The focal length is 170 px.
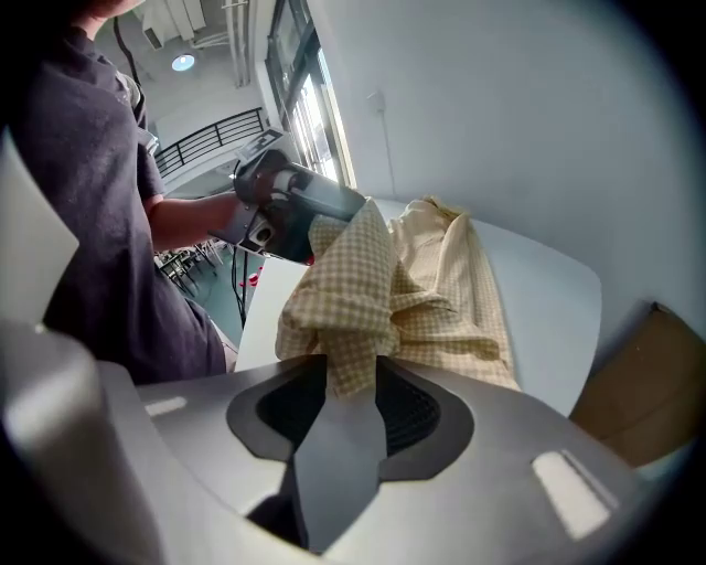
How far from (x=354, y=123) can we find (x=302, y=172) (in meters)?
1.02

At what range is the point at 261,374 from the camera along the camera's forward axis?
0.203 feet

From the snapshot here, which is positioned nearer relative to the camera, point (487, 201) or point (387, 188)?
point (487, 201)

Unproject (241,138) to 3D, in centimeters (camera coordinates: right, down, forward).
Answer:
(-308.6, -383.8, 329.1)

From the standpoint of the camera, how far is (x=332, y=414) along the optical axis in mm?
119

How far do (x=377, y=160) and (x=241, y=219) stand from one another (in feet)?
2.94

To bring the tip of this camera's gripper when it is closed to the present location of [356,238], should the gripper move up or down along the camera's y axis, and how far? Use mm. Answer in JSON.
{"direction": "up", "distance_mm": 81}

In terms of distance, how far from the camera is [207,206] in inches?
6.98

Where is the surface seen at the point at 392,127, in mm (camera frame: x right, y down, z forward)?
(181, -684, 600)

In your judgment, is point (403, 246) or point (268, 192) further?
point (403, 246)

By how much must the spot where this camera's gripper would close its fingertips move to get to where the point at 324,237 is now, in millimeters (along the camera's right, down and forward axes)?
(-18, -89, 42)

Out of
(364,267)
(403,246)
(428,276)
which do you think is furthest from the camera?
(403,246)

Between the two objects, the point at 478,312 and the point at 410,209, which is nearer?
the point at 478,312

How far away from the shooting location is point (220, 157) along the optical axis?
10.732ft

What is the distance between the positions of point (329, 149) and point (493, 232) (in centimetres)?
221.3

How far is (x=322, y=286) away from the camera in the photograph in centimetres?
10.3

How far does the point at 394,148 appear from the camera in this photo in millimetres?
659

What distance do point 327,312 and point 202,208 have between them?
0.24 meters

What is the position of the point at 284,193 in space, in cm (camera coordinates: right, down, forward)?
(-6.7, -8.1, 14.6)

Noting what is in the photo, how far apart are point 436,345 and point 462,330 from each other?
0.117 feet

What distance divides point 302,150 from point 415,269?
3.47m

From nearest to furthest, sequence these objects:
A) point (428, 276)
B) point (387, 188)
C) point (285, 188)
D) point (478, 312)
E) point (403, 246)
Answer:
point (285, 188) < point (478, 312) < point (428, 276) < point (403, 246) < point (387, 188)

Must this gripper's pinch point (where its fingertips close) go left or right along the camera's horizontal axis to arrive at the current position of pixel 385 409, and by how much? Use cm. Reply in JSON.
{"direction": "right", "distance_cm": 2.7}

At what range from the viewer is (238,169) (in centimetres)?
14.5

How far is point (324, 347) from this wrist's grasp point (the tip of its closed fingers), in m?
0.01

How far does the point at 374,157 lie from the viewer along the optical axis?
0.80 meters

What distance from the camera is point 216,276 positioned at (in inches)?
96.69
